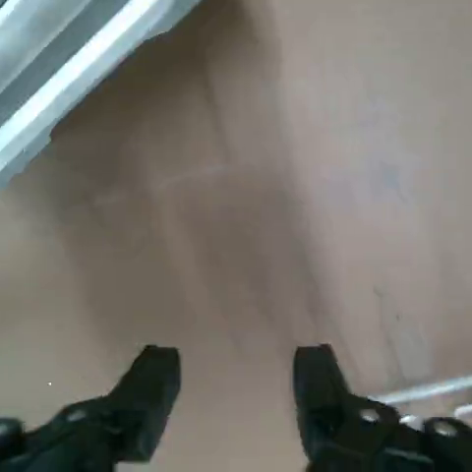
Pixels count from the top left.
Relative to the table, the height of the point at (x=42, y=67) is 247 millimetres.
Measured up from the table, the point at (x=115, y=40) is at 261 millimetres.
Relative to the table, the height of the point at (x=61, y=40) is 246 millimetres.
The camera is 419 millimetres above the table.
